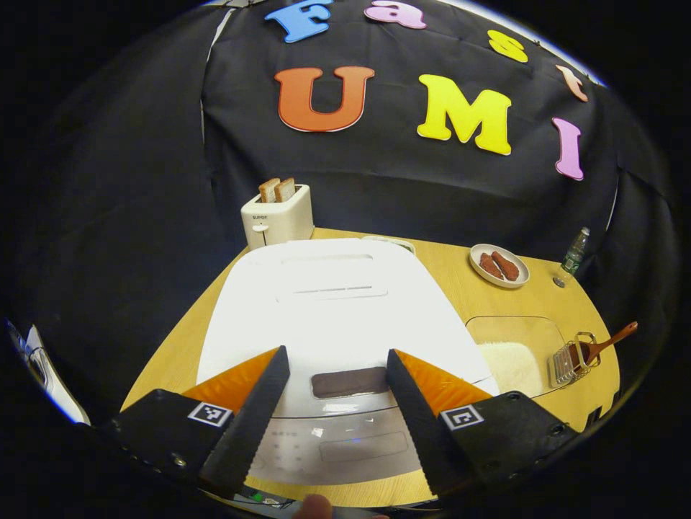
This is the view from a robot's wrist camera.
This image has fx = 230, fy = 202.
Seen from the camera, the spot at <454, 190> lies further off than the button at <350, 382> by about 20 inches.
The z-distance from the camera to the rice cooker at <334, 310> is 8 inches.
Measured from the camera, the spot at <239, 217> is 29 inches away.
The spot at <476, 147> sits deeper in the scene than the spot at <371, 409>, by 17 inches.
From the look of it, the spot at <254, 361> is 5 inches from the camera.
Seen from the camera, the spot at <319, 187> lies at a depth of 26 inches.
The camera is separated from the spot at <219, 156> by 24 inches.
